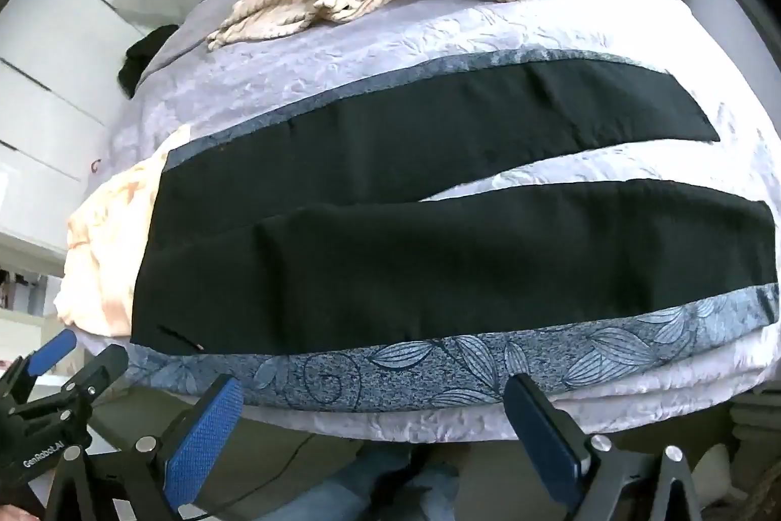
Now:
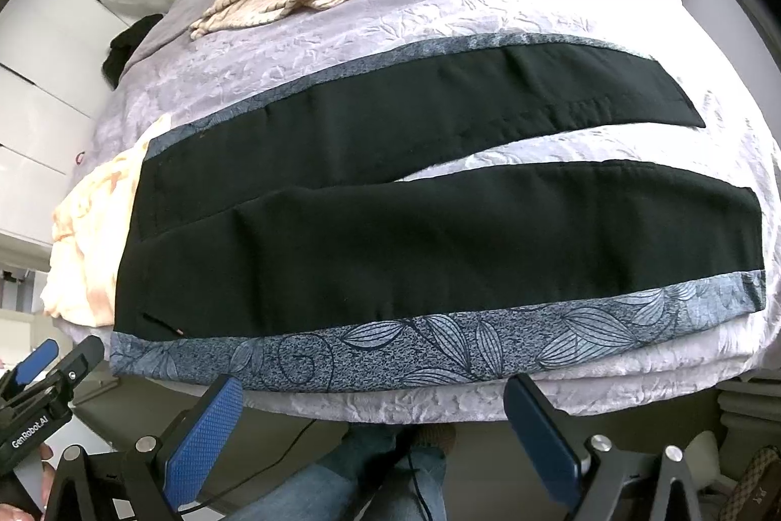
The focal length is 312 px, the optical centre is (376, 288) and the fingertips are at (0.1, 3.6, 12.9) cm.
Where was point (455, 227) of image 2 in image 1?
[480, 249]
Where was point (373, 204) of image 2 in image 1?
[399, 223]
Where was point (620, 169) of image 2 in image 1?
[643, 189]
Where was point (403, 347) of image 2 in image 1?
[432, 368]
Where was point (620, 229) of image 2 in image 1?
[641, 249]
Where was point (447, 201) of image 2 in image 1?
[474, 221]
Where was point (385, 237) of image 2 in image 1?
[412, 257]
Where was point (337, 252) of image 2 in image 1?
[362, 271]
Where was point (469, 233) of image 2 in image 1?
[496, 254]
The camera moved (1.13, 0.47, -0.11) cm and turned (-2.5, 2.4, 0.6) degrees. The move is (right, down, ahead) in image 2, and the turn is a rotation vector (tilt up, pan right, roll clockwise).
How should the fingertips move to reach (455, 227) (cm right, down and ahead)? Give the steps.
In image 1: (480, 249)
Lens distortion: too large to triangulate
Depth ≈ 22.6 cm
Right of the camera ≈ 6.0 cm
Down from the camera ≈ -4.5 cm
From the fingertips = (right, down, depth) - fingertips = (6.0, -4.5, 22.6) - (0.1, 3.6, 12.9) = (5.9, -8.1, 9.7) cm
Between the fingers? no
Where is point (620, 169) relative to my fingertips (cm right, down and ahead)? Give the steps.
In image 1: (643, 189)
Lens distortion: too large to triangulate
Depth ≈ 19.0 cm
Right of the camera ≈ 20.9 cm
Down from the camera ≈ -10.1 cm
From the fingertips = (right, down, depth) - fingertips = (20.9, -10.1, 19.0) - (0.1, 3.6, 12.9) = (20.8, -13.7, 6.1) cm
Between the fingers? no
